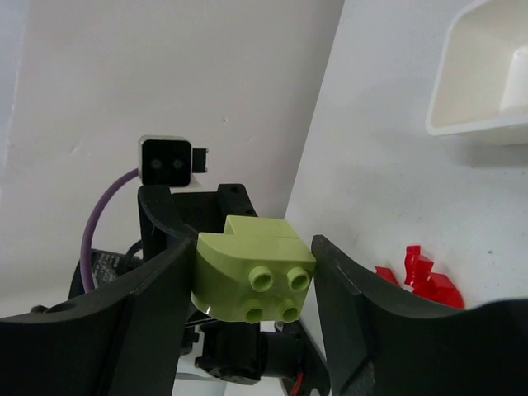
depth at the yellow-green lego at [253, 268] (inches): 4.8
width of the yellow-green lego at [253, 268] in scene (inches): 1.8
